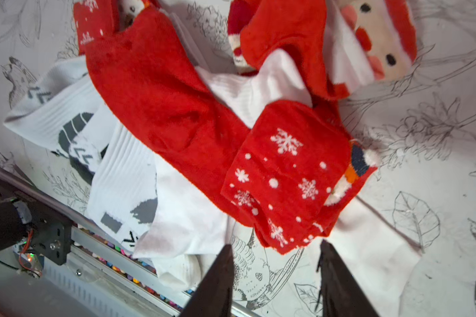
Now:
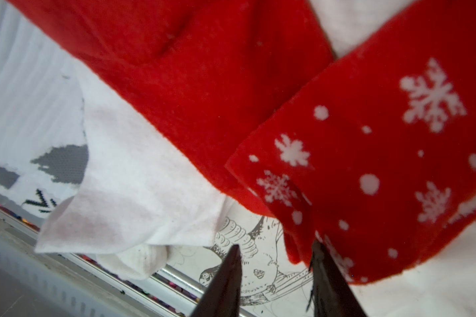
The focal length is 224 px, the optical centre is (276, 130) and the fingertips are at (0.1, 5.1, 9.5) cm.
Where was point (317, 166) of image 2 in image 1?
[252, 180]
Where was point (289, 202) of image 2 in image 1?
[250, 204]
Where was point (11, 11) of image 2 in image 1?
[127, 138]
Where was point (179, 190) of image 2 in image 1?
[201, 213]
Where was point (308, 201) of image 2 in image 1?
[258, 202]
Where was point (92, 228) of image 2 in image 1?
[159, 242]
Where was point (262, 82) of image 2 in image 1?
[226, 149]
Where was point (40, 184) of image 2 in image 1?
[132, 227]
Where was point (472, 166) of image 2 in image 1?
[322, 167]
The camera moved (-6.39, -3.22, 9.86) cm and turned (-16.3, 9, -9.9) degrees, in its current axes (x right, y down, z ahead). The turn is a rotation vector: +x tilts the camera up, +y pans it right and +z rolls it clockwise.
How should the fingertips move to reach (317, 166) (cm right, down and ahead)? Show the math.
Same point in image 1: (252, 180)
Lens distortion: small
Corrected for the turn = (252, 180) rotated by (16.3, -9, 9.9) degrees = (213, 108)
Shift in x = 213 − 317 = -104 px
Pixels from centre = 213 − 276 = -63 px
Depth = (focal length × move right − pixels from centre × move ahead) ÷ shift = (224 × (-6.39) − (-63) × 9.86) ÷ (-104) = (-1431.36 − (-621.18)) ÷ (-104) = -810.18 ÷ (-104) = 7.8 cm
Right of the camera = (x − centre x) × depth ÷ focal length = (317 − 276) × 7.8 ÷ 224 = 1.4 cm
Down from the camera = (y − centre y) × depth ÷ focal length = (166 − 130) × 7.8 ÷ 224 = 1.3 cm
Offset = (right, down, depth) − fingertips = (1.4, 1.3, 7.8) − (0.1, 5.1, 9.5) = (1.3, -3.8, -1.7) cm
Would closing now pinch that exact spot? no
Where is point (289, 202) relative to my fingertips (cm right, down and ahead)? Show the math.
Same point in image 1: (250, 204)
Lens distortion: small
Corrected for the turn = (250, 204) rotated by (16.3, -9, 9.9) degrees = (209, 131)
Shift in x = 209 − 289 = -80 px
Pixels from centre = 209 − 276 = -67 px
Depth = (focal length × move right − pixels from centre × move ahead) ÷ shift = (224 × (-6.39) − (-67) × 9.86) ÷ (-80) = (-1431.36 − (-660.62)) ÷ (-80) = -770.74 ÷ (-80) = 9.6 cm
Right of the camera ≈ 0.6 cm
Down from the camera ≈ 2.9 cm
Offset = (right, down, depth) − fingertips = (0.6, 2.9, 9.6) − (0.1, 5.1, 9.5) = (0.5, -2.2, 0.1) cm
Would closing now pinch that exact spot? no
